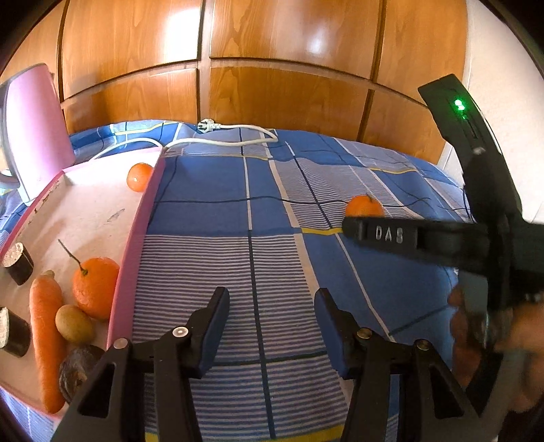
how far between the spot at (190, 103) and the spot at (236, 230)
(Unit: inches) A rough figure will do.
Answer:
14 inches.
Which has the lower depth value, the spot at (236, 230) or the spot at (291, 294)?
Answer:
The spot at (291, 294).
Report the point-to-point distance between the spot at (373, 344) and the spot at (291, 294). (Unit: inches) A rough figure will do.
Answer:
3 inches.
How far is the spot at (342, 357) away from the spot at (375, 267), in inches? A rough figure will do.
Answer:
4 inches.
